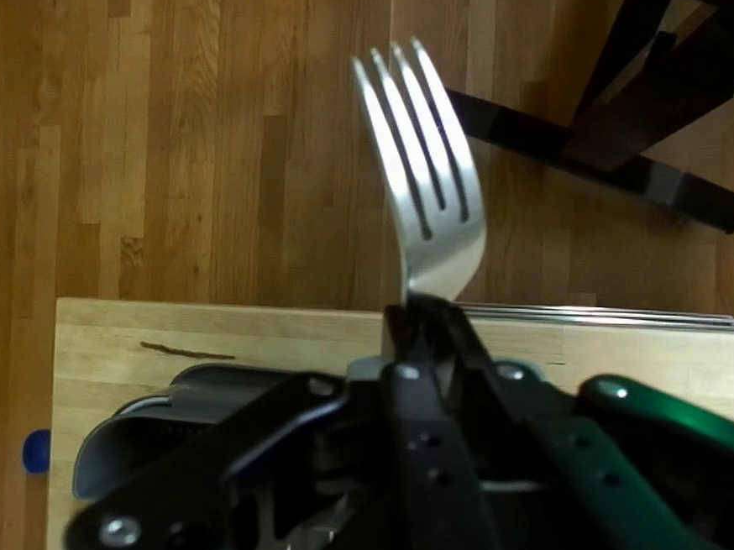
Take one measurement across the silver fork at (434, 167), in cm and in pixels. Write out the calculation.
Actual span ≈ 2.2 cm
Endpoints: (384, 178), (472, 159)
Apparent span = √((472 - 384)² + (178 - 159)²) = 90 px
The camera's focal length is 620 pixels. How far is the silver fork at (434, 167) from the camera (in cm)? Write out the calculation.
Depth = focal length × actual span / apparent span = 620 × 2.2 / 90 = 15.2 cm
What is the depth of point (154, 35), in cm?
147.9
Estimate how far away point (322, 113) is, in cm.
140.1
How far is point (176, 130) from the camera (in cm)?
147.1
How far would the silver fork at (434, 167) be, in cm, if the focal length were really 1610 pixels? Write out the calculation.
Depth = focal length × actual span / apparent span = 1610 × 2.2 / 90 = 39.4 cm
